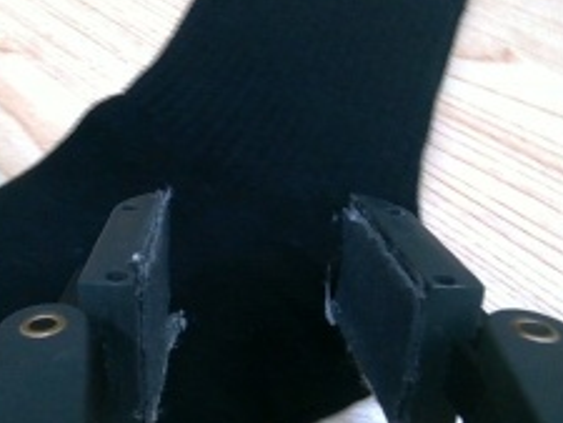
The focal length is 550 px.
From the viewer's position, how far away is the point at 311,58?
0.165m

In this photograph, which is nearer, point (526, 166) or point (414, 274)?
point (414, 274)

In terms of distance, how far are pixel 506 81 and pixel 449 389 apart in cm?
11.9

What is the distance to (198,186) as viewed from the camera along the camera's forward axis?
0.451ft

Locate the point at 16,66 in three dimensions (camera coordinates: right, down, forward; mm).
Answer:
(-79, -43, 154)

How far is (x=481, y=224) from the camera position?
0.142 m

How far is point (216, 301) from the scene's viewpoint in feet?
0.400

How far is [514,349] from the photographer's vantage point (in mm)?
67

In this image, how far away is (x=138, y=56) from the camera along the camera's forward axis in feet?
0.525

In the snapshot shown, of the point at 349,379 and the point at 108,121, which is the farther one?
the point at 108,121

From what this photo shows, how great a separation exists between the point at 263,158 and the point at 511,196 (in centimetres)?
6.4

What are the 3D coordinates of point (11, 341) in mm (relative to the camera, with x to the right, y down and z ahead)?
(-32, 15, 61)

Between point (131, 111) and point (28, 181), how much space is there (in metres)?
0.034

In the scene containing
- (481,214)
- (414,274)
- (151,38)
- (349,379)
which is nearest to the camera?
(414,274)

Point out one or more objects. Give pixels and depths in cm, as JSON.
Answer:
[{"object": "sock", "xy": [309, 71], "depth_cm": 16.2}]

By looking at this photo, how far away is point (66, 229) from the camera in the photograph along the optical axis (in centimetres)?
12.7

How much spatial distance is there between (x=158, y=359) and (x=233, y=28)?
118 millimetres

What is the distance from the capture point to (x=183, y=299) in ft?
0.397
